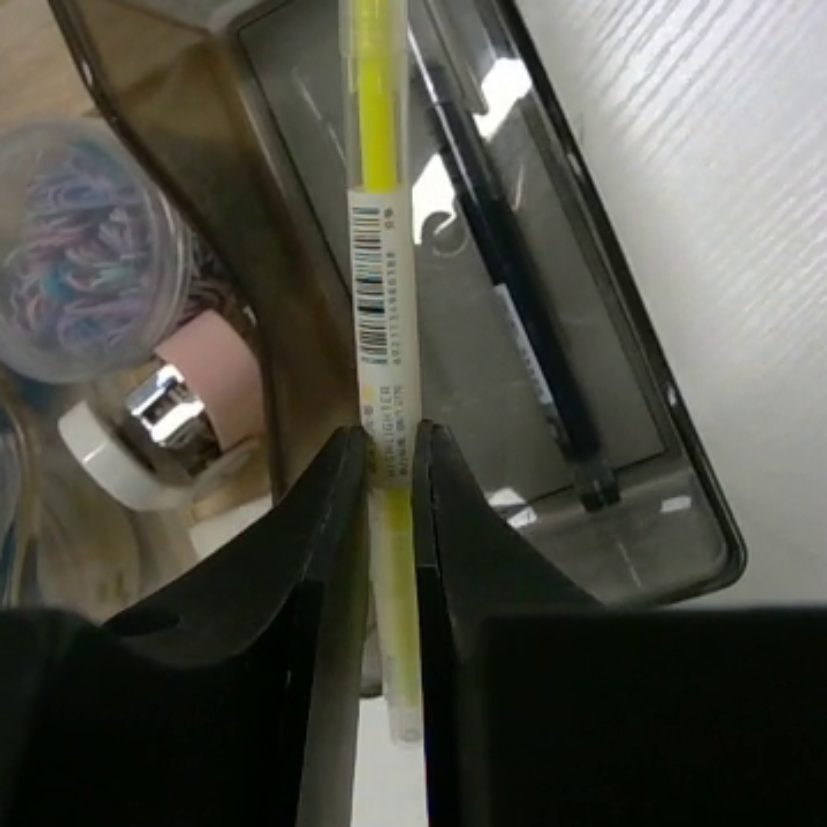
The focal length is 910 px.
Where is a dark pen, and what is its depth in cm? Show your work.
Location: (494, 224)
Edge pixels: (427, 61), (605, 506)
Size in the image = sqrt((605 - 427)**2 + (506 - 61)**2) = 479 px
Actual size ~ 11.6 cm
Distance = focal length * actual size / size in the image = 910 * 11.6 / 479 = 22.0 cm
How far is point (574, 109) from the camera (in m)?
0.212
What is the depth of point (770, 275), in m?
0.204
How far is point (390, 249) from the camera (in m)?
0.140
